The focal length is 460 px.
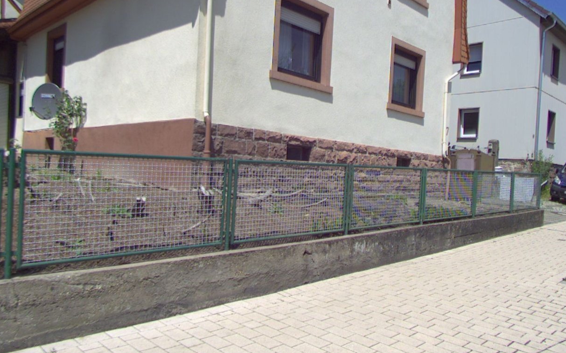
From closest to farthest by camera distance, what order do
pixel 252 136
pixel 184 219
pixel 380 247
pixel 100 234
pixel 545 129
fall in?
pixel 100 234 → pixel 184 219 → pixel 380 247 → pixel 252 136 → pixel 545 129

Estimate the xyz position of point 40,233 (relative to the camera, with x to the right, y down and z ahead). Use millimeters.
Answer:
(-2108, 477, 4013)

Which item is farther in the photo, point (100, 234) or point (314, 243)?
point (314, 243)

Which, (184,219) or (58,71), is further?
(58,71)

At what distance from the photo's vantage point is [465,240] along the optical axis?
8.39 metres

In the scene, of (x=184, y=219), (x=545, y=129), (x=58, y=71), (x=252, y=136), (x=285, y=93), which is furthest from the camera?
(x=545, y=129)

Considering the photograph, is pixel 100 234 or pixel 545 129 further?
pixel 545 129

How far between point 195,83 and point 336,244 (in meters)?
3.48

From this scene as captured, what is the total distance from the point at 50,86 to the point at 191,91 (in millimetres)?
6947

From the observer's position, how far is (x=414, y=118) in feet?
40.0

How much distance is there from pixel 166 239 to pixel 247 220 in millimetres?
1320

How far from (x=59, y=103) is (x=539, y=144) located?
17.7 m

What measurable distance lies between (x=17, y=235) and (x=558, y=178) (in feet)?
64.9

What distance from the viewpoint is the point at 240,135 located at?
8043 millimetres

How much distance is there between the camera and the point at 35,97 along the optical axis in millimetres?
10635

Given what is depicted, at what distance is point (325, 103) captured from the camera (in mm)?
9678

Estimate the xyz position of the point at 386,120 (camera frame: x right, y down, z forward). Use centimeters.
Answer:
(250, -130, 1125)

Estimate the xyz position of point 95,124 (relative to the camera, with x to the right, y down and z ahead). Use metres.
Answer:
(-4.07, -1.09, 10.07)

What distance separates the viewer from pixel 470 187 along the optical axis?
28.7 ft

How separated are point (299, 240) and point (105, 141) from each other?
5.79 meters

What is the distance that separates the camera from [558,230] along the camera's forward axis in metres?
10.8

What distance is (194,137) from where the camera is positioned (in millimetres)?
7369

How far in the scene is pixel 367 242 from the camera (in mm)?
6230
